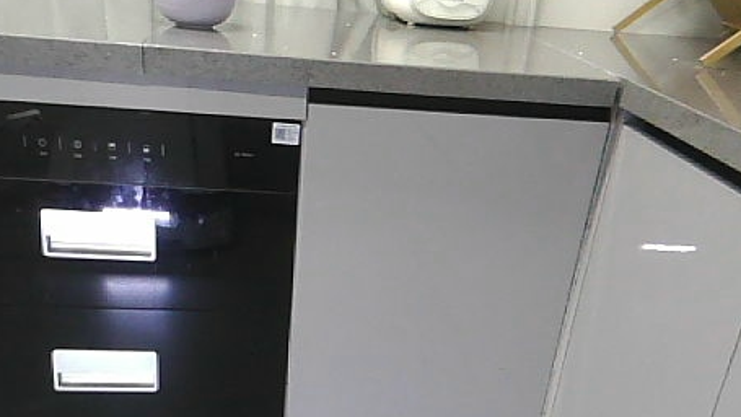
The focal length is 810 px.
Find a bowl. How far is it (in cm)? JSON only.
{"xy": [194, 4], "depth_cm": 122.6}
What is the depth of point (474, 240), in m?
1.292
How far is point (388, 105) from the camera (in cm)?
118.6
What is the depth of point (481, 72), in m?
1.168
